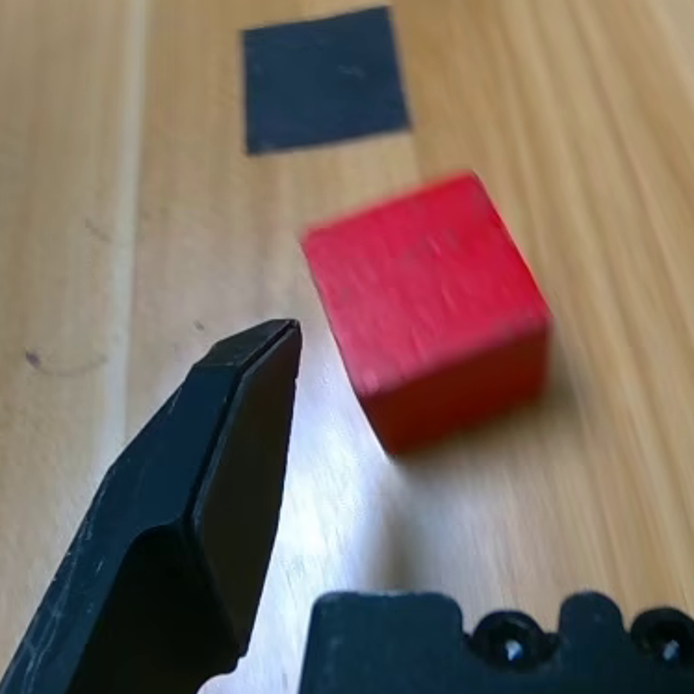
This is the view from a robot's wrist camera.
Prompt: Give your best guess for how wide the red block near (435, 307) is. (in centimetres)
Response: 3.9

